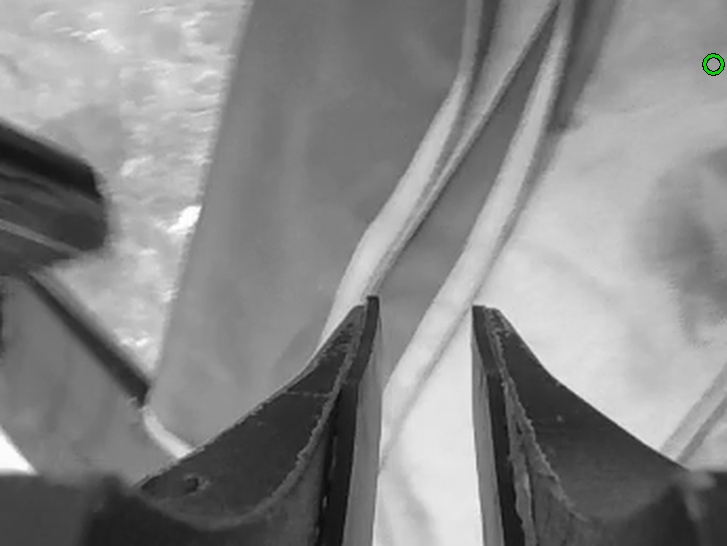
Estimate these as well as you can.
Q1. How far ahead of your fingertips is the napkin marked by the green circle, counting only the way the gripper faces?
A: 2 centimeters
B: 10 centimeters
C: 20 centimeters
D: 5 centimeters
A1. D: 5 centimeters

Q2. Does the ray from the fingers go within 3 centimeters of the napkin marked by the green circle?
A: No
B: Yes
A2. A: No

